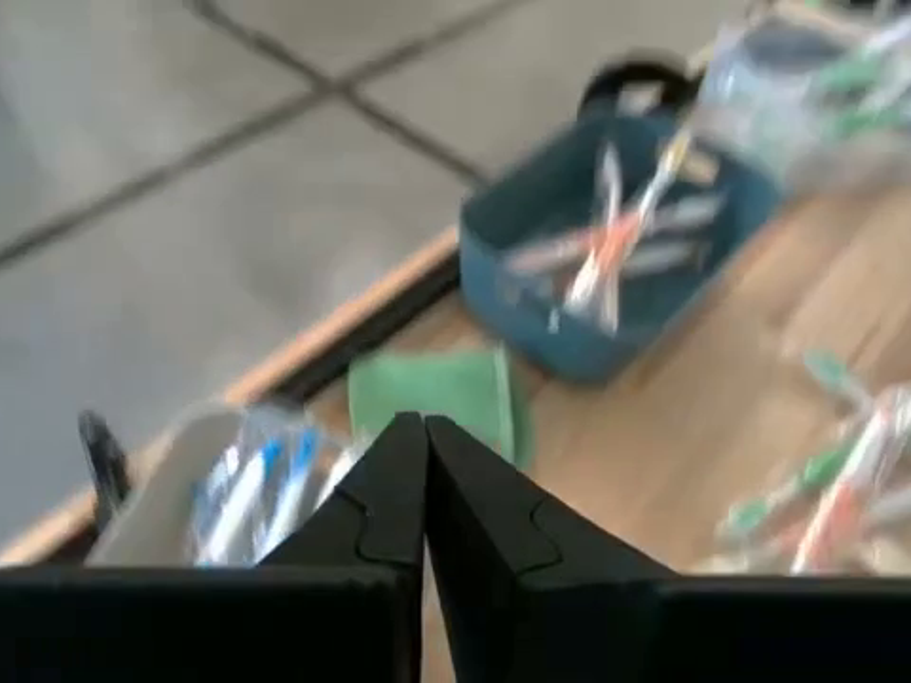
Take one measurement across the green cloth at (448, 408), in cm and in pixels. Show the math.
Real span: about 11.2 cm
Endpoints: (350, 408), (526, 408)
Span in the image = 526 - 350 = 176 px
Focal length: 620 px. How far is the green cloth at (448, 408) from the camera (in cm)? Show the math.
Distance from the camera = focal length * real span / span in the image = 620 * 11.2 / 176 = 39.5 cm
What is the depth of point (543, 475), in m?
0.363
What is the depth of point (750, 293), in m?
0.450
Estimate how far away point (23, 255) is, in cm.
163.6
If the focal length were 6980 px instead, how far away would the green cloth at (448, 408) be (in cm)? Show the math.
Distance from the camera = focal length * real span / span in the image = 6980 * 11.2 / 176 = 444.2 cm
